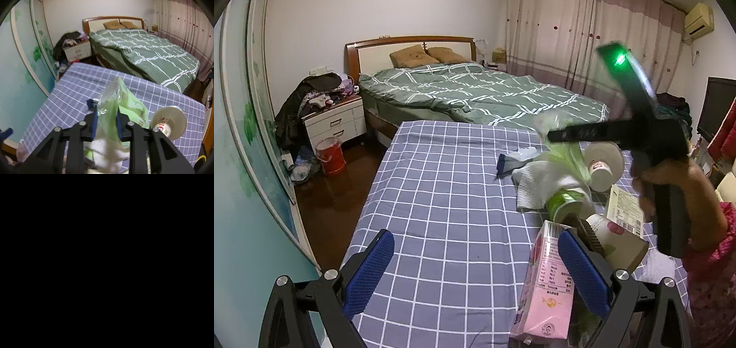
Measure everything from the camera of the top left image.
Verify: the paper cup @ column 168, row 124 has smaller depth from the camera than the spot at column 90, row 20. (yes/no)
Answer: Yes.
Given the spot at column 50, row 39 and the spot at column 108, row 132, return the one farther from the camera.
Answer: spot at column 50, row 39
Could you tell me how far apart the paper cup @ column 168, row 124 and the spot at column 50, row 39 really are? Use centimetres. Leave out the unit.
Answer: 234.6
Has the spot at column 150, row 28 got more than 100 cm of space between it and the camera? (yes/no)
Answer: Yes.
